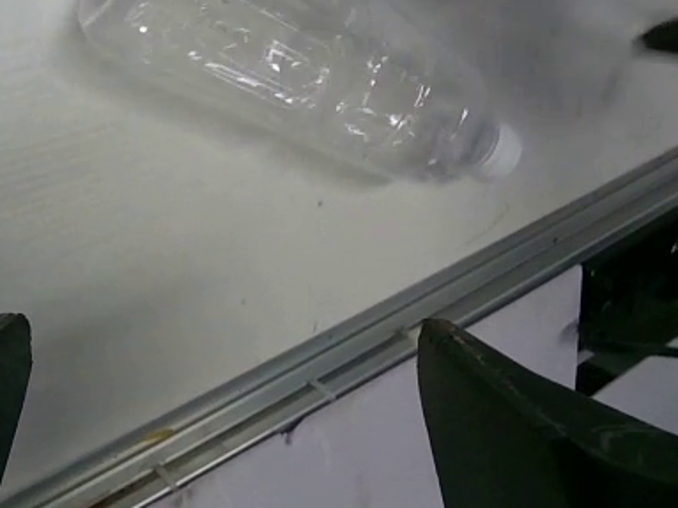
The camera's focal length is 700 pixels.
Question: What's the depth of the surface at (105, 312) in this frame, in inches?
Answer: Close to 11.3 inches.

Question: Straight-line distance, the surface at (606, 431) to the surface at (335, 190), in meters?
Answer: roughly 0.260 meters

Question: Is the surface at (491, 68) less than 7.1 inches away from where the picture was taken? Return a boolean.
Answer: False

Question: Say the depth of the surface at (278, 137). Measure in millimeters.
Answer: The surface at (278, 137) sits about 315 millimeters away.

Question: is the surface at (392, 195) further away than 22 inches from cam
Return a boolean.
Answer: False

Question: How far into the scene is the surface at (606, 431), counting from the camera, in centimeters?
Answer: Approximately 9.0 centimeters.

